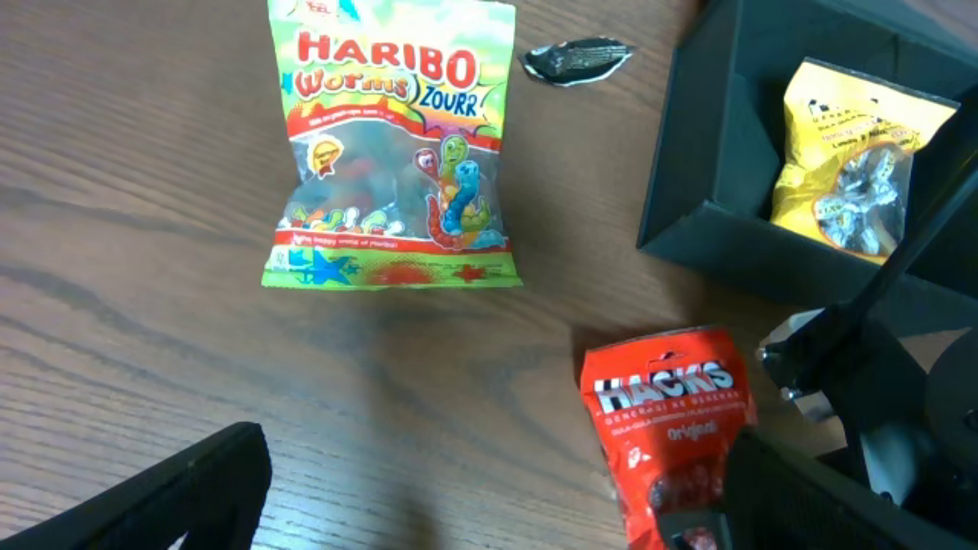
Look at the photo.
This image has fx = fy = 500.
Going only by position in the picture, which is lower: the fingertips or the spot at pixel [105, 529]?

the spot at pixel [105, 529]

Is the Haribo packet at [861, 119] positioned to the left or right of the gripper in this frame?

right

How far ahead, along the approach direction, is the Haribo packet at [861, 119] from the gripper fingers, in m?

0.290 m

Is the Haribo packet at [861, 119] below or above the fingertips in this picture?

above

